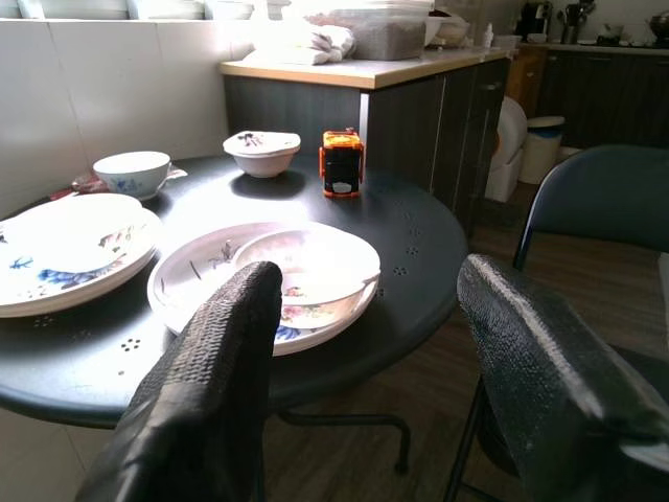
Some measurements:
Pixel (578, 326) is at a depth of 7 cm.
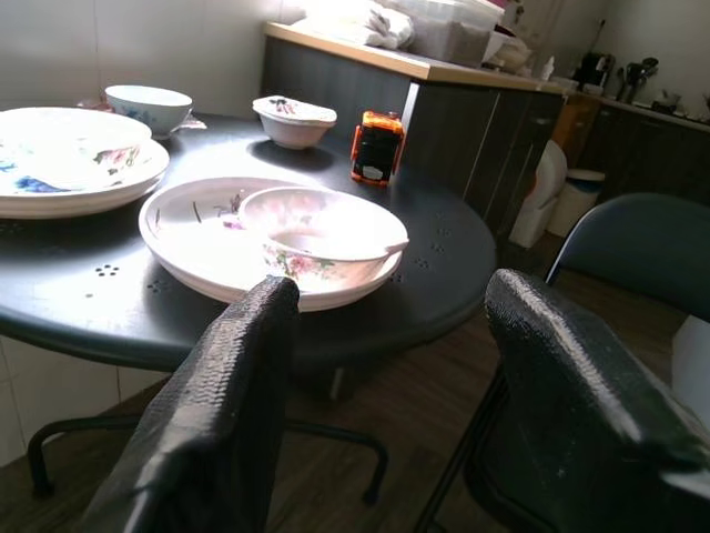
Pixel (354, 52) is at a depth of 82 cm.
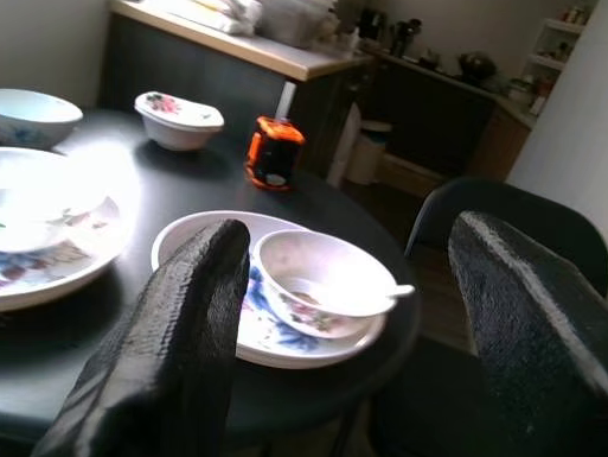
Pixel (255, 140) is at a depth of 72 cm.
